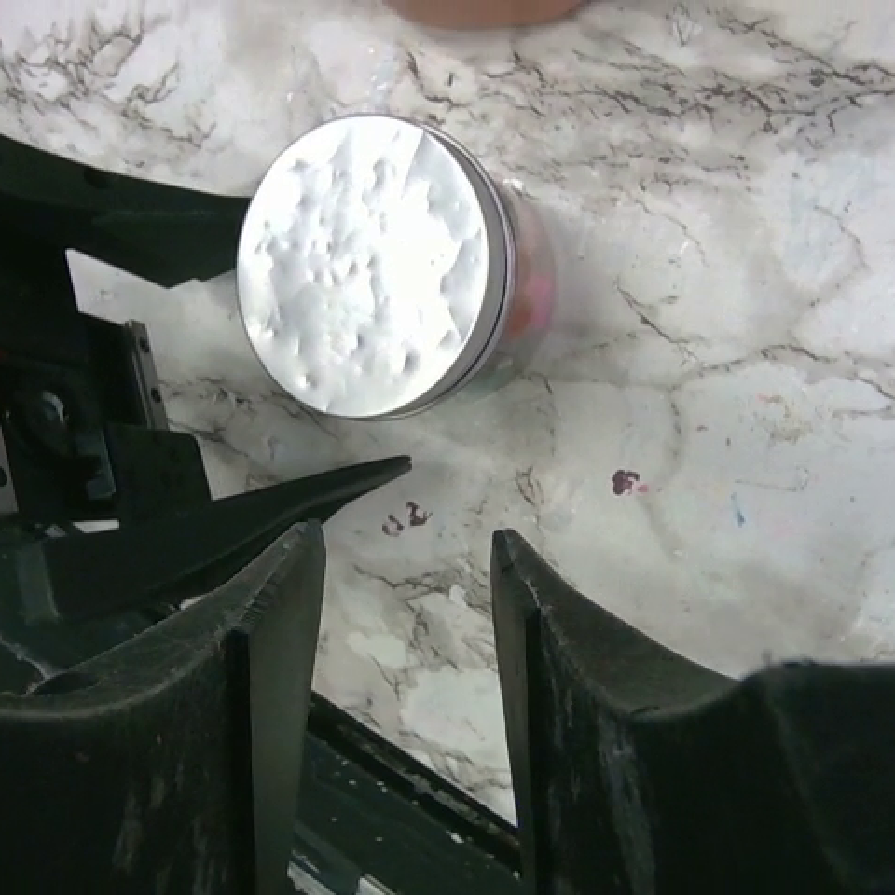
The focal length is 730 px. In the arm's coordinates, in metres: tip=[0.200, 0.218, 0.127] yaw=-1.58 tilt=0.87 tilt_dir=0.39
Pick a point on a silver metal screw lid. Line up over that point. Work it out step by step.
Silver metal screw lid: at (375, 243)
Where the gripper would land: (560, 480)
Error right in the picture ≈ -0.032 m
Error up in the picture ≈ 0.072 m
Picture right, in the arm's axes = (cos(yaw), sin(yaw)) = (cos(-1.58), sin(-1.58)) = (-0.009, -1.000)
Picture up, in the arm's axes = (-sin(yaw), cos(yaw)) = (1.000, -0.009)
Move = error right * picture right + error up * picture up = -0.032 * (-0.009, -1.000) + 0.072 * (1.000, -0.009) = (0.072, 0.031) m
Goal = tip + move = (0.200, 0.218) + (0.072, 0.031) = (0.272, 0.249) m
Length of the move = sqrt(0.072^2 + 0.031^2) = 0.078 m
Already lined up (within 0.02 m)? 0.078 >= 0.02, so no
